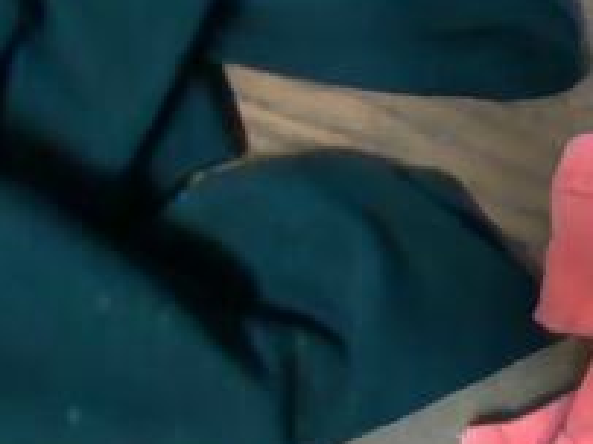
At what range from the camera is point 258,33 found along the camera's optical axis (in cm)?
33.0

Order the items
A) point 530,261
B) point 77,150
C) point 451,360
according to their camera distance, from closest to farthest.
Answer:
point 451,360
point 530,261
point 77,150

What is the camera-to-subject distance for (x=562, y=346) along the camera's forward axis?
0.941 feet

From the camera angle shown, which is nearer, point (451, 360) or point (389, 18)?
point (451, 360)

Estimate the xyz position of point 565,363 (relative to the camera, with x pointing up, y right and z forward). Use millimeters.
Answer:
(-44, 82, 285)

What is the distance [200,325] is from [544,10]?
0.146m

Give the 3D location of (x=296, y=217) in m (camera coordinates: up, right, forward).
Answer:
(0.001, 0.001, 0.297)

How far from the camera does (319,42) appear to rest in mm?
325

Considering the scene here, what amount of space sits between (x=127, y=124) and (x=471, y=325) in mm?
122

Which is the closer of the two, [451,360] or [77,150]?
[451,360]

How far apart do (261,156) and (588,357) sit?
12.7 cm

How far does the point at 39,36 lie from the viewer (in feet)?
1.094

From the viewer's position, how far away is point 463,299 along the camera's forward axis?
0.912 feet

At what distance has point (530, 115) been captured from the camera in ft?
1.028

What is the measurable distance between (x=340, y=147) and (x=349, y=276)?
6.0cm

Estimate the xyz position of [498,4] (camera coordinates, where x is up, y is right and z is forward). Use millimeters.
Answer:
(70, 64, 304)

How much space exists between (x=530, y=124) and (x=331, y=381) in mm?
110

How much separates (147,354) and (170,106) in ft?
0.291

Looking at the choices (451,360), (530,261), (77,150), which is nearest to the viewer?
(451,360)

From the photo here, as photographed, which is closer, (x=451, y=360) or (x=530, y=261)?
(x=451, y=360)

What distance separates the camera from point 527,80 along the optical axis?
0.310 m

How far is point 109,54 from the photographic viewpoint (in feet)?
1.042

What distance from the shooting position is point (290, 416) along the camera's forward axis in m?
0.269
